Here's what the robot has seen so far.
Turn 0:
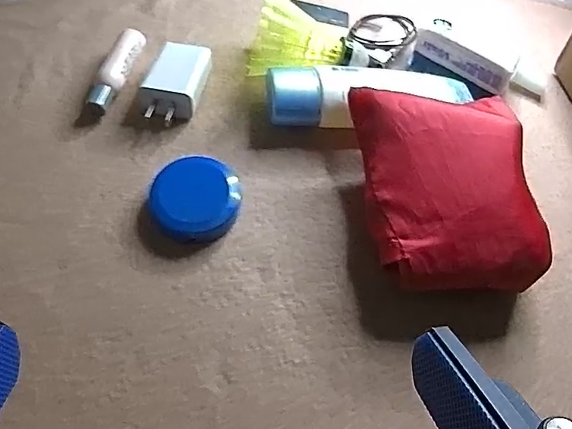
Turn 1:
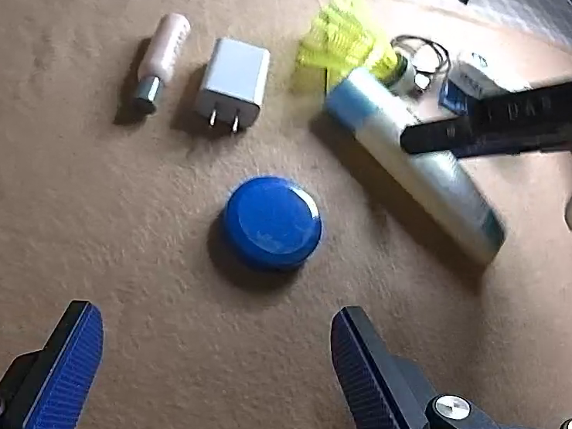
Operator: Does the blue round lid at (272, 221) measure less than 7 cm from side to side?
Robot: Yep.
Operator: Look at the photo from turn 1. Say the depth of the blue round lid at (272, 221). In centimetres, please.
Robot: 23.1 cm.
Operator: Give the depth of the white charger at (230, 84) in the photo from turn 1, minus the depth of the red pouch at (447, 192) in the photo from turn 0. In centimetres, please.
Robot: 4.0 cm.
